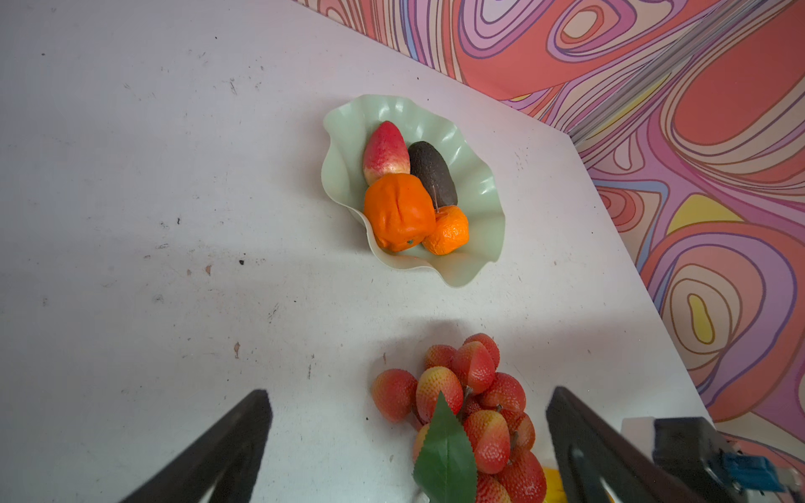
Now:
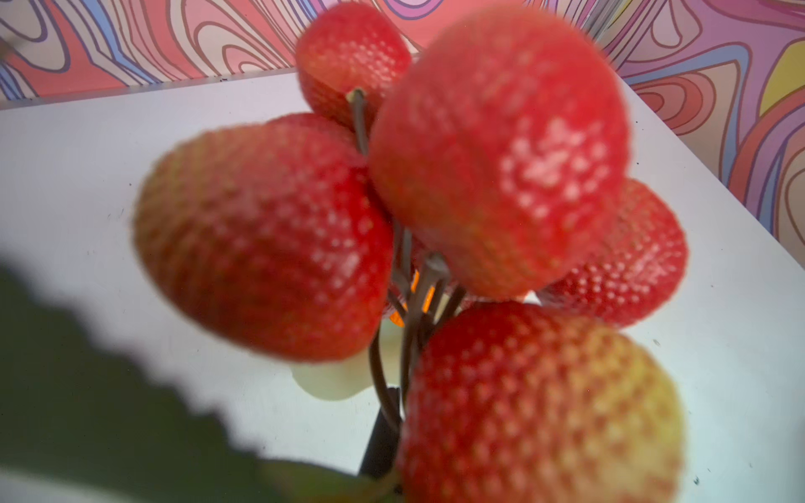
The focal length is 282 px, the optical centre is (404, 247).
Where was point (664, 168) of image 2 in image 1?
[607, 244]
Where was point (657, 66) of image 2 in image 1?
[612, 178]
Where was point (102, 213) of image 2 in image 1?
[184, 46]
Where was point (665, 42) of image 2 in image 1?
[621, 165]
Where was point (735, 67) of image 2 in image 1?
[658, 197]
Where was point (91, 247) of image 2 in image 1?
[167, 67]
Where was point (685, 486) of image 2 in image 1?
hidden
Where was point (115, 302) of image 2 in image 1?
[181, 122]
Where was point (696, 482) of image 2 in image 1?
hidden
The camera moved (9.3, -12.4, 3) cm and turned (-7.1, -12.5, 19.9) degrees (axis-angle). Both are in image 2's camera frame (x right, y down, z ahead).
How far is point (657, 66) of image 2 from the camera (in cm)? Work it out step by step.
Match in image 1: (612, 178)
Lens distortion: small, but non-square pixels can throw off triangulation
Estimated depth ≈ 56.4 cm
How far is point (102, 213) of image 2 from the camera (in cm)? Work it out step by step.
Match in image 1: (184, 46)
Lens distortion: small, but non-square pixels can throw off triangulation
Estimated depth ≈ 29.8 cm
